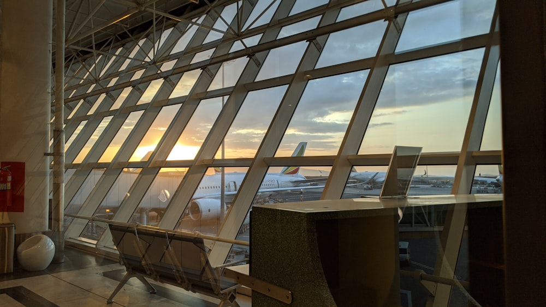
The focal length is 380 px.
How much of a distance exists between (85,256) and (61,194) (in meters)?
0.70

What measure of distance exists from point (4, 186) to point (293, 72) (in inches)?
122

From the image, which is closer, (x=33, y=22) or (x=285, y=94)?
(x=285, y=94)

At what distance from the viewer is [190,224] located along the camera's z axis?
3928 millimetres

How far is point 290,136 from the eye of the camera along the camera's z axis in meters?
3.04

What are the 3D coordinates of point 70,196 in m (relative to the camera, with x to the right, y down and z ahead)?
(-2.13, 0.45, 3.99)

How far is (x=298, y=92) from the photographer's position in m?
3.45

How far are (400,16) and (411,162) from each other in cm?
34

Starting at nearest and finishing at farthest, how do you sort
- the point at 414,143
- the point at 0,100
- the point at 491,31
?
the point at 491,31
the point at 414,143
the point at 0,100

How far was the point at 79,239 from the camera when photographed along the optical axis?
155 inches

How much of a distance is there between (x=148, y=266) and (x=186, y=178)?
997 mm

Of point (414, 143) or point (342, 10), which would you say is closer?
point (414, 143)

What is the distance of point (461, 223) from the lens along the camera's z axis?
64cm

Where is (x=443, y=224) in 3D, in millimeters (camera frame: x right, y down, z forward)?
(306, 128, 684)

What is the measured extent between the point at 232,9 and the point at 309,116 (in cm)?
438

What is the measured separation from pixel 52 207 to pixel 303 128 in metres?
2.87

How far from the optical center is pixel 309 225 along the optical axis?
39.0 inches

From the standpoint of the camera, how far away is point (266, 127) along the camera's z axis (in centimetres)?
371

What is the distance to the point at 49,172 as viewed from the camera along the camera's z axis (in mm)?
4027

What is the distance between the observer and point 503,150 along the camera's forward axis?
0.53 m

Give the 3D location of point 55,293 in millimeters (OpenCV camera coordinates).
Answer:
(-1955, 1256, 3410)

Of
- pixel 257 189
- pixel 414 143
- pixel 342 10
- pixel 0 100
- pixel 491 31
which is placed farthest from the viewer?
pixel 342 10

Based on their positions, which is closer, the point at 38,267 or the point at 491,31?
the point at 491,31
